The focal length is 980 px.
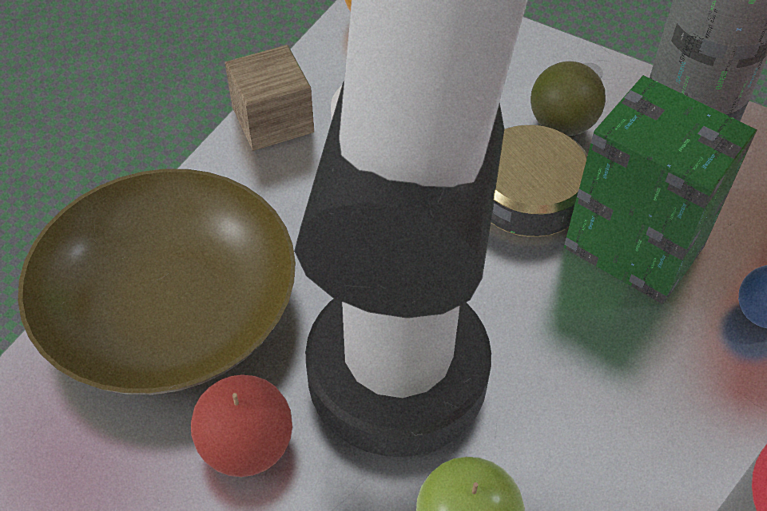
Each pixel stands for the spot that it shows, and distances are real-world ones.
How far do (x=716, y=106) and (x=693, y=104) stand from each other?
0.371 ft

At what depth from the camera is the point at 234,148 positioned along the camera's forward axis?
755 mm

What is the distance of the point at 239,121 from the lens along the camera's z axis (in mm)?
768

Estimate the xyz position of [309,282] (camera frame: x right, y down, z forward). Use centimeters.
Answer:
(-5.2, 1.9, 68.1)

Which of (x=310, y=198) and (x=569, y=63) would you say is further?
(x=569, y=63)

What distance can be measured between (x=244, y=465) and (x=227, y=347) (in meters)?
0.099

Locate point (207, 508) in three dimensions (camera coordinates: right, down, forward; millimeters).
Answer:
(-105, 151, 583)

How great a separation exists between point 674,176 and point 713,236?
14.2 centimetres

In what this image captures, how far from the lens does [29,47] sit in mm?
2156

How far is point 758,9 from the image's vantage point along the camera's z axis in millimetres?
644

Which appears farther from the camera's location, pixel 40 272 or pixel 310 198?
pixel 40 272

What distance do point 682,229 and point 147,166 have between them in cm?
150.4

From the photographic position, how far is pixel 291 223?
71.1 cm

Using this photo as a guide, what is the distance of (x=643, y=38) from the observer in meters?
2.186

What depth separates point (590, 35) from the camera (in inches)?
86.26

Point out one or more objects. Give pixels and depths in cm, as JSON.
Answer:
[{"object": "bowl", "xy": [156, 281], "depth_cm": 67.5}, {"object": "box", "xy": [655, 186], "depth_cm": 60.0}]

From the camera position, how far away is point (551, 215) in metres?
0.682

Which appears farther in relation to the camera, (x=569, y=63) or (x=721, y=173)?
(x=569, y=63)
